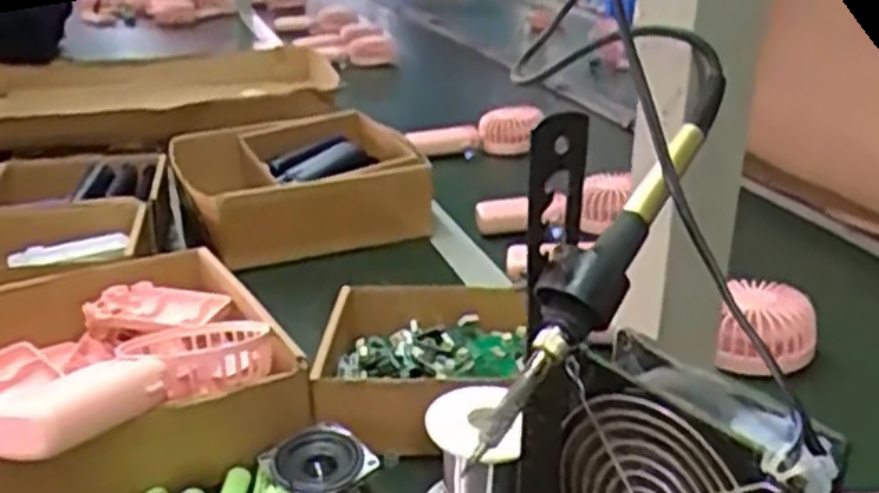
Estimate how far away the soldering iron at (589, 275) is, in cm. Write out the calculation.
Opposite edges: (695, 123), (468, 462)
Physical span across the view ≈ 16.7 cm
Apparent span = sqrt((695 - 468)^2 + (462 - 123)^2) = 408 px
Focal length ≈ 930 px
Depth = focal length * physical span / apparent span = 930 * 16.7 / 408 = 38.1 cm
